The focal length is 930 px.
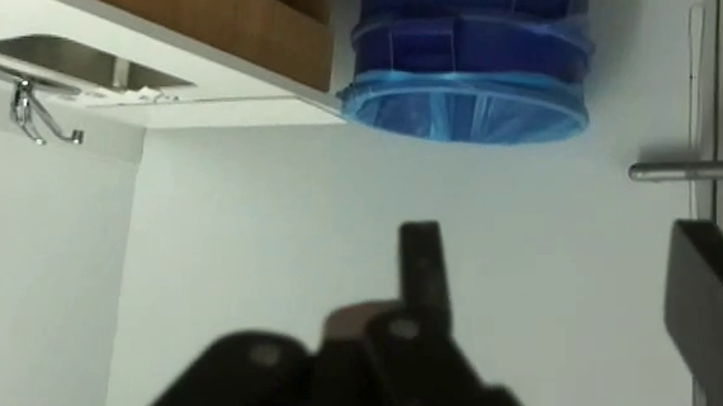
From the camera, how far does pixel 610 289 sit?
219.9 centimetres

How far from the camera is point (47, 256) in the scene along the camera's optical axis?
8.223ft

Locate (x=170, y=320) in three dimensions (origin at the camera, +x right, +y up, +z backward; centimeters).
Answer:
(-57.2, -35.0, -281.8)

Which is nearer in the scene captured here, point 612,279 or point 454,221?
point 612,279

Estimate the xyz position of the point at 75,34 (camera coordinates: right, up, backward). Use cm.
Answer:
(-51.8, 30.6, -168.5)

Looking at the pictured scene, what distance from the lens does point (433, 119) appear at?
2.29 meters

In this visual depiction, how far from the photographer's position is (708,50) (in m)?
2.21

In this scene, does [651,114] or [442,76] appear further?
[651,114]

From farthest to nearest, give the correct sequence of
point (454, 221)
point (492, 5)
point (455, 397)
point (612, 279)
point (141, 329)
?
point (141, 329), point (454, 221), point (612, 279), point (492, 5), point (455, 397)

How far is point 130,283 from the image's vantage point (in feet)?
9.60

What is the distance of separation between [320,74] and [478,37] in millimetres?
377

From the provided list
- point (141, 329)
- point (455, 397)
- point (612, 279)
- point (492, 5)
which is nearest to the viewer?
point (455, 397)

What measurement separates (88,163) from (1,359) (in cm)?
58.0

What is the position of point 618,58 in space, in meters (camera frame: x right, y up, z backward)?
(0.644, 0.362, -2.310)

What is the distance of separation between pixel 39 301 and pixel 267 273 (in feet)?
2.02

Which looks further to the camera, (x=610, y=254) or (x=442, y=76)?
(x=610, y=254)

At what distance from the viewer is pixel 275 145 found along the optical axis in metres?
2.77

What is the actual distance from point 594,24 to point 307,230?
965 millimetres

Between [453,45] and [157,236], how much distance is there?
1.34 metres

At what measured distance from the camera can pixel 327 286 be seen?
2.58m

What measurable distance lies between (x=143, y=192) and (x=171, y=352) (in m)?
0.53

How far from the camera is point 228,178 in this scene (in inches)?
111.37

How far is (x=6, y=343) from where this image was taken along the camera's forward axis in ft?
7.87
